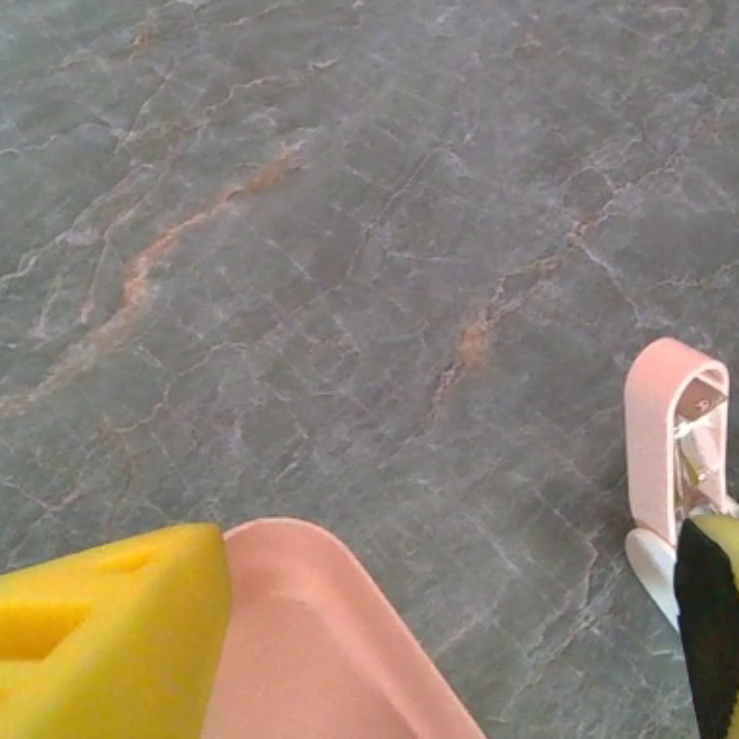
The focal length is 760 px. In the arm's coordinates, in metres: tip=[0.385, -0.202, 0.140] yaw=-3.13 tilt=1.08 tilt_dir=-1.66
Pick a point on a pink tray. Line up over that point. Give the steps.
Pink tray: at (324, 662)
Where the gripper would land: (369, 688)
Gap right in the image ≈ -0.012 m
Gap up in the image ≈ 0.006 m
Image right, in the arm's axes = (cos(yaw), sin(yaw)) = (cos(-3.13), sin(-3.13)) = (-1.000, -0.012)
Image up, in the arm's axes = (-sin(yaw), cos(yaw)) = (0.012, -1.000)
Move = gap right × image right + gap up × image up = -0.012 × (-1.000, -0.012) + 0.006 × (0.012, -1.000) = (0.012, -0.006) m
New position = tip + move = (0.385, -0.202) + (0.012, -0.006) = (0.397, -0.208) m
Distance to move = √(0.012² + (-0.006)²) = 0.013 m
Lined up to begin with (within 0.02 m)? 0.013 < 0.02, so yes
